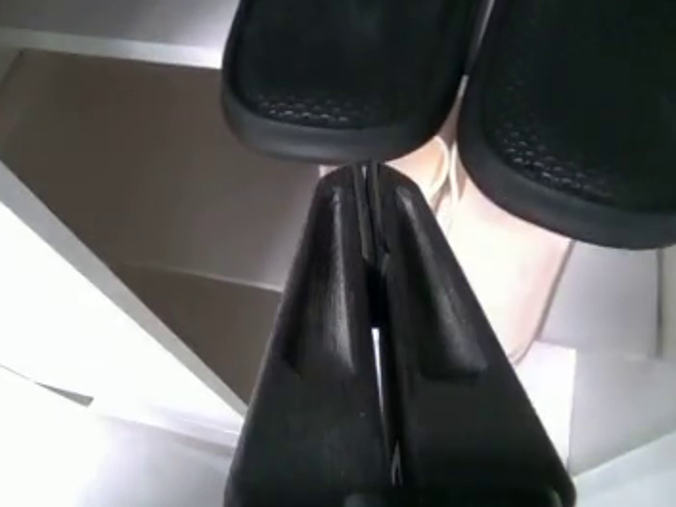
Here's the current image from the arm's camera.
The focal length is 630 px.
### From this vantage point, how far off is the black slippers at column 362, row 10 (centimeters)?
22.0 centimeters.

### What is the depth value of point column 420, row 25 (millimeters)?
217 millimeters.

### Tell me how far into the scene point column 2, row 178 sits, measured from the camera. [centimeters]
27.0 centimeters.

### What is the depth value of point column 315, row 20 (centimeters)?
22.2 centimeters.

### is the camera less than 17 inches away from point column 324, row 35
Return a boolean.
True

